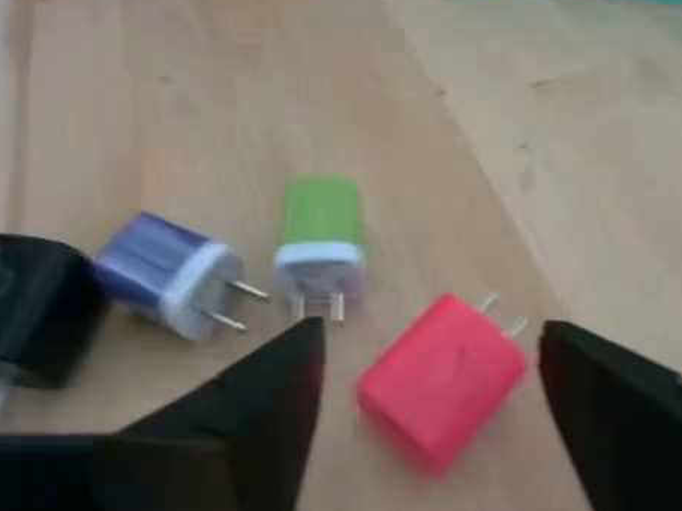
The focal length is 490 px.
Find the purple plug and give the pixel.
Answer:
(168, 273)

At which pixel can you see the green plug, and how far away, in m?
[318, 236], 0.154 m

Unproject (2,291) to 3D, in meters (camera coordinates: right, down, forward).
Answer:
(-0.097, 0.010, 0.147)

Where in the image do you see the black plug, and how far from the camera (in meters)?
(11, 313), 0.145 meters

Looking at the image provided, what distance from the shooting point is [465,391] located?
123mm

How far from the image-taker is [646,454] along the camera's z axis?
0.07 meters

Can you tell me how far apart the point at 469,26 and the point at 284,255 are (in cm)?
18.2

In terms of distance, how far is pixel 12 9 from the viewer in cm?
27.3

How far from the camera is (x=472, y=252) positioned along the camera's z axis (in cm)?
18.1

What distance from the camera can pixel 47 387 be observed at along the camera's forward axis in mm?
159

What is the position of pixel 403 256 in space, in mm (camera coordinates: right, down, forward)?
(24, 1, 181)

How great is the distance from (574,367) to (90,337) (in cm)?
15.1

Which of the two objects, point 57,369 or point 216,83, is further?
point 216,83

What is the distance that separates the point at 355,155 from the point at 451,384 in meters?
0.12

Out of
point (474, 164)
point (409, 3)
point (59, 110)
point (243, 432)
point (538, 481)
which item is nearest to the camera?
point (243, 432)

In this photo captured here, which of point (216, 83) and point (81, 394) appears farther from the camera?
point (216, 83)

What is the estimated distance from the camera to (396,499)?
5.46 inches

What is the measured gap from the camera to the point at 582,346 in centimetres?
8.3

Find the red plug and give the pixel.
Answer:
(441, 381)

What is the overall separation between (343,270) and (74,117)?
0.513 feet

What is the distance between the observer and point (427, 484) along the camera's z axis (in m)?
0.14
